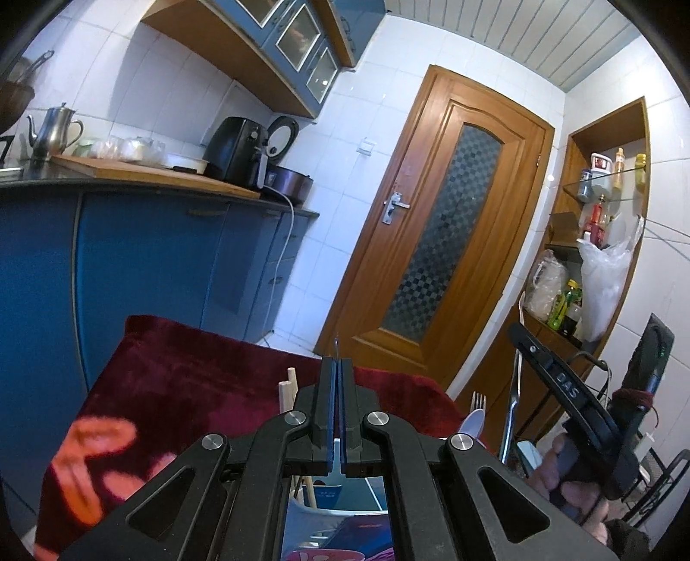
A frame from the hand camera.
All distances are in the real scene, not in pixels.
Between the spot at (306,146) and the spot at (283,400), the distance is 1.53 m.
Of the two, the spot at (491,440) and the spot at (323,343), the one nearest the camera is the spot at (491,440).
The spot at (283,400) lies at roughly 0.14 m from the camera.
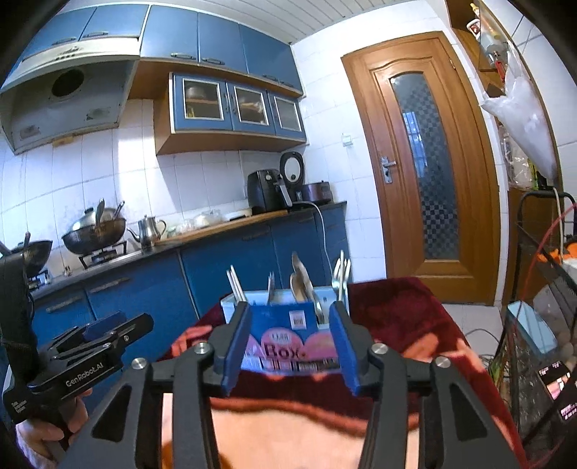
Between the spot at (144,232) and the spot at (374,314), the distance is 1.09 m.
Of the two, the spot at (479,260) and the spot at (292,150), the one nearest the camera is the spot at (479,260).
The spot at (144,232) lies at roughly 0.96 m from the camera.
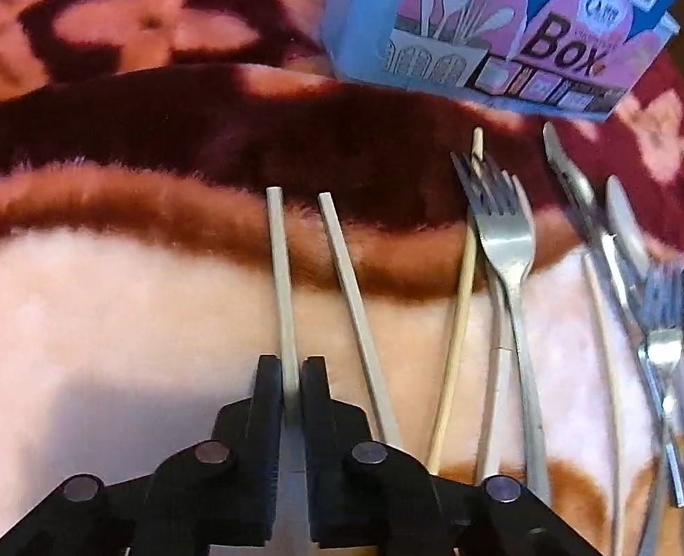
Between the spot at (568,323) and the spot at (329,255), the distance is 0.10 m.
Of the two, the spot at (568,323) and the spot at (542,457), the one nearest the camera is the spot at (542,457).
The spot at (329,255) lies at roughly 0.14 m from the camera.
